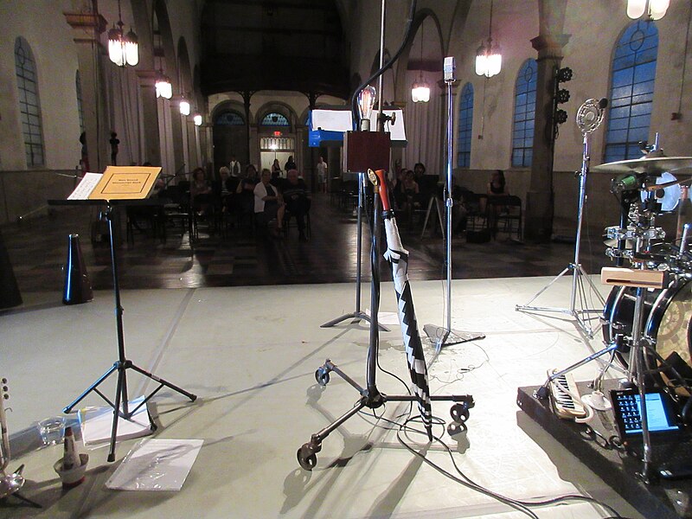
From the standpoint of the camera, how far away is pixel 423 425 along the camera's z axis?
2.37 meters

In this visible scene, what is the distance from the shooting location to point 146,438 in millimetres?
2229

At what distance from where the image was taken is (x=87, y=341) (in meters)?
3.38

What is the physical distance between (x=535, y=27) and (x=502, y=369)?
33.1 feet

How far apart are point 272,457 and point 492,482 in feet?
2.89

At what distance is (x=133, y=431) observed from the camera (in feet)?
7.42

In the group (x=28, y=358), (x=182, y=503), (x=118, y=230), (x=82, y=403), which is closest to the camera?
(x=182, y=503)

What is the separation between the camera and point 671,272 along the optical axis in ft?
6.60

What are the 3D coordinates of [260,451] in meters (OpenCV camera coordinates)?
(-0.36, 0.81, 2.13)

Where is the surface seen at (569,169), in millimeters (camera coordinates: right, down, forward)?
(4279, -1713, 9672)

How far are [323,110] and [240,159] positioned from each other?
21.9 metres

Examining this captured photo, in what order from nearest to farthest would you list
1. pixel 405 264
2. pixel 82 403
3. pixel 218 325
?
pixel 405 264 < pixel 82 403 < pixel 218 325

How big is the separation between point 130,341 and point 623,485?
9.54 ft

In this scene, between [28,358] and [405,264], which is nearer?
[405,264]

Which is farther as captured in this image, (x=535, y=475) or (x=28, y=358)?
(x=28, y=358)

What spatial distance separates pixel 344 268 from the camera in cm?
577

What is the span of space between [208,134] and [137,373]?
21033 millimetres

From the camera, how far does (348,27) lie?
19469mm

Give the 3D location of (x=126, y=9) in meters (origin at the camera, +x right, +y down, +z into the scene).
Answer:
(-5.65, -6.45, 13.02)

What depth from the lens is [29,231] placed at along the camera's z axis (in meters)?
8.88

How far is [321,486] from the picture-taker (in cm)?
190

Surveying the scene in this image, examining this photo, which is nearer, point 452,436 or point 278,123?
point 452,436

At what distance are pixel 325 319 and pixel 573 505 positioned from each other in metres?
2.30
